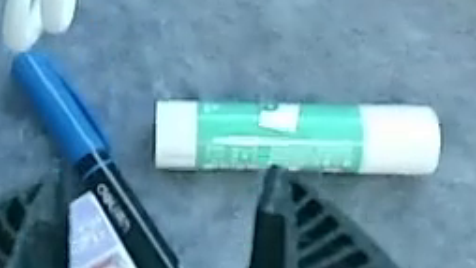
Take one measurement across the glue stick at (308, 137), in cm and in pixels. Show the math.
Real size: about 8.2 cm
Edges: (154, 133), (440, 141)
Size in pixels = sqrt((440 - 154)^2 + (141 - 133)^2) = 286 px
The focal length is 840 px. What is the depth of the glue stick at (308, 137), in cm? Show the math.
Distance = focal length * real size / size in pixels = 840 * 8.2 / 286 = 24.1 cm
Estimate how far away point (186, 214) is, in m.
0.25
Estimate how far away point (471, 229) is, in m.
0.25
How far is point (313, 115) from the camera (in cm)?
24.6
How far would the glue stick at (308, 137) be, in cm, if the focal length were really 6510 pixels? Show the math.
Distance = focal length * real size / size in pixels = 6510 * 8.2 / 286 = 186.7 cm
